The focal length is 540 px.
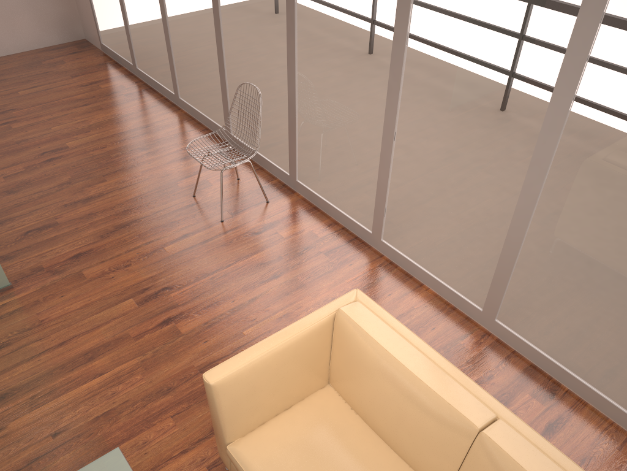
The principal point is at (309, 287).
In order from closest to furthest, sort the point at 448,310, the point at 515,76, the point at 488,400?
the point at 488,400 → the point at 515,76 → the point at 448,310

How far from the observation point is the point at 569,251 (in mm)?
2744

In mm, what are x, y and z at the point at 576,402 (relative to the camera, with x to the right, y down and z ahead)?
(1519, 648, 3077)

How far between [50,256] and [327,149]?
2.19 metres

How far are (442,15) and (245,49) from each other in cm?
203

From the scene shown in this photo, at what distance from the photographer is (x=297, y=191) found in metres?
4.62

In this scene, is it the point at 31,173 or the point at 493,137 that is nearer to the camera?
the point at 493,137

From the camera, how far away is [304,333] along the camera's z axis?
2387 mm

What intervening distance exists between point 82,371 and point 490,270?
2.50m

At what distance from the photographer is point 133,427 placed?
293 cm

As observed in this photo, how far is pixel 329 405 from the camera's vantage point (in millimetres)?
2566

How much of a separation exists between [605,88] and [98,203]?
3.71 meters

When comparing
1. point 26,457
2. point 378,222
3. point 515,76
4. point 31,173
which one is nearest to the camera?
point 515,76

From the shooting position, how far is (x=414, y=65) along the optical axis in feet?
9.95

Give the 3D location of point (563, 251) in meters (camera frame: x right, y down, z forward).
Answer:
(1.30, -0.19, 2.77)

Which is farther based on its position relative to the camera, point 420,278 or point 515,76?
point 420,278

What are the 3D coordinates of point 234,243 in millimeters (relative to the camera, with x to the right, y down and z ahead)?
(-572, -341, 4106)

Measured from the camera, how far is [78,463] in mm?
2768

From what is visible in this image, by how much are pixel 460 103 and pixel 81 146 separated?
3776 millimetres

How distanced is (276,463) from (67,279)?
2.29 m

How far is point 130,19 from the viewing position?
585cm

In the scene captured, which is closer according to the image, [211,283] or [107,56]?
[211,283]

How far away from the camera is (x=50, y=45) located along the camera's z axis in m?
7.10
